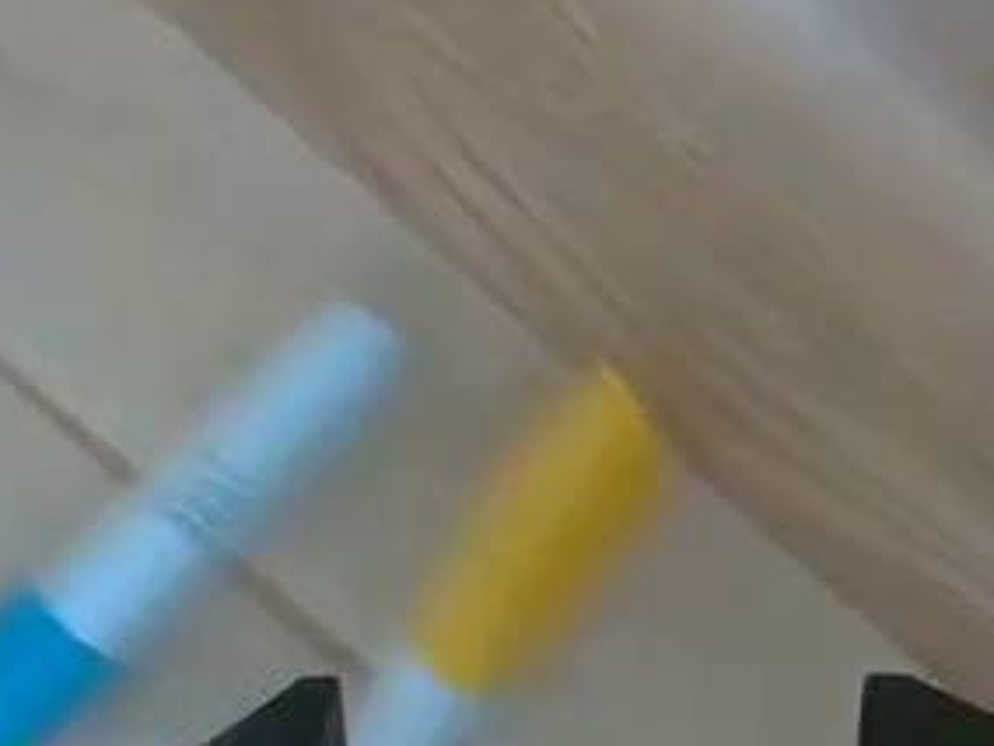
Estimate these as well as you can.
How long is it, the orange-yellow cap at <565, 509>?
3.7 centimeters.
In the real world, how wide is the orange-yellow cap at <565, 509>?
1.6 centimeters.
